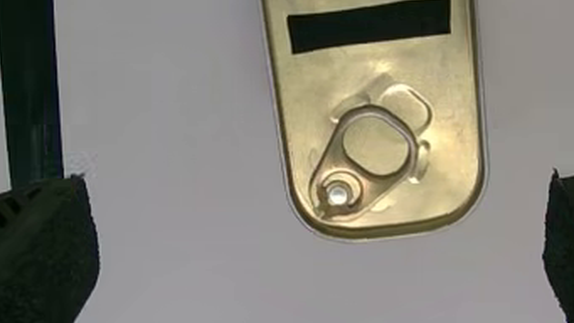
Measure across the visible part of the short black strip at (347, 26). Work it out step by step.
Real span ~ 4.3 cm
Endpoints: (290, 34), (450, 14)
Span in pixels = sqrt((450 - 290)**2 + (34 - 14)**2) = 161 px
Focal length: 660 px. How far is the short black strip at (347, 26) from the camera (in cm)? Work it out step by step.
Distance = focal length * real span / span in pixels = 660 * 4.3 / 161 = 17.6 cm
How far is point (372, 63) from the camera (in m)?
0.18
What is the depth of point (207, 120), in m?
0.23
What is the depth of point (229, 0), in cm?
21.5
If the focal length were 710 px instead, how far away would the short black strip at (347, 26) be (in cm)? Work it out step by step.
Distance = focal length * real span / span in pixels = 710 * 4.3 / 161 = 19.0 cm
